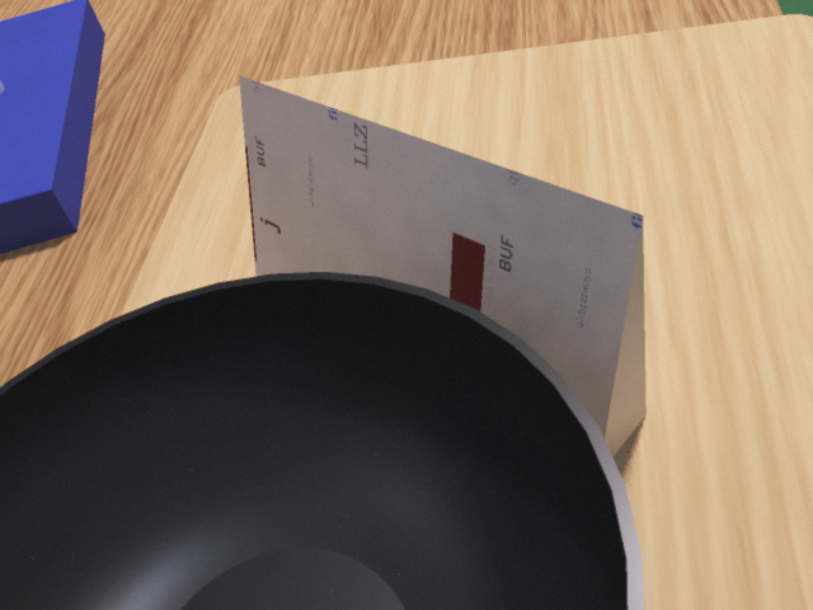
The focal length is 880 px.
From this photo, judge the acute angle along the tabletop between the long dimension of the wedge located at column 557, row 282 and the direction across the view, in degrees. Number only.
42

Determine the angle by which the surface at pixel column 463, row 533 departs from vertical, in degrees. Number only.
56

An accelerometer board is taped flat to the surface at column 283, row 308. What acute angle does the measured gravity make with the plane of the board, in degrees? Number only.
11

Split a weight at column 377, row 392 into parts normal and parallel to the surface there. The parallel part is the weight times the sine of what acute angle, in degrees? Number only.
55

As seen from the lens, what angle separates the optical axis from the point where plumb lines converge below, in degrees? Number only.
46

